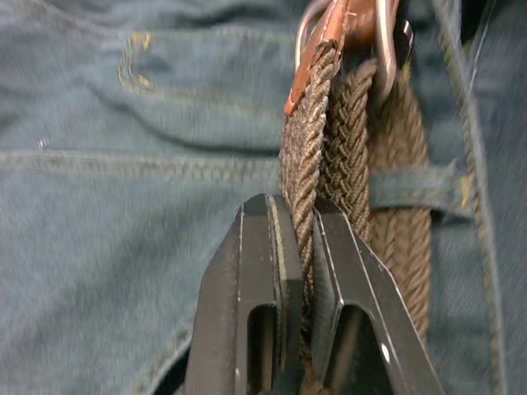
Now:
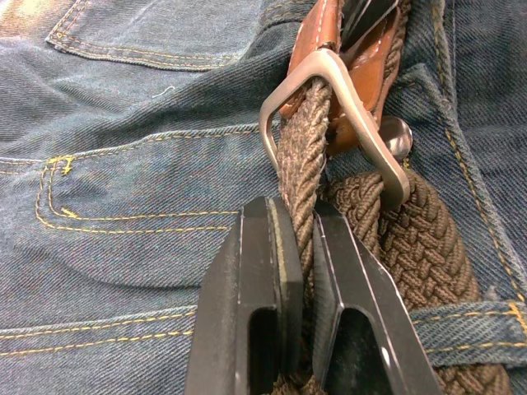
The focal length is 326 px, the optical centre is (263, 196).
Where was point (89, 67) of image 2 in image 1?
out of view
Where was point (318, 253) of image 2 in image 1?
on the gripper
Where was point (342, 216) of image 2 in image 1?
on the gripper
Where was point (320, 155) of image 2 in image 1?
on the gripper
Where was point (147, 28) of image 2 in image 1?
out of view
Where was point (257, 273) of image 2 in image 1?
on the gripper
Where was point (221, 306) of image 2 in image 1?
on the gripper
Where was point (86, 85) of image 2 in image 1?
out of view
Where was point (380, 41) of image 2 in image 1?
out of view
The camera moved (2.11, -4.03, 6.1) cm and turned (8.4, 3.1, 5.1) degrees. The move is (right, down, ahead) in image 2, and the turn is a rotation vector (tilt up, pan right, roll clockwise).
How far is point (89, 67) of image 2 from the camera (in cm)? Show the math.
Match in image 1: out of view, so can't triangulate
Depth by eye ≈ 18.6 cm
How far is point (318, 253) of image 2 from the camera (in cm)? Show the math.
Match in image 1: it moves with the camera, so can't triangulate
Depth by eye ≈ 6.8 cm
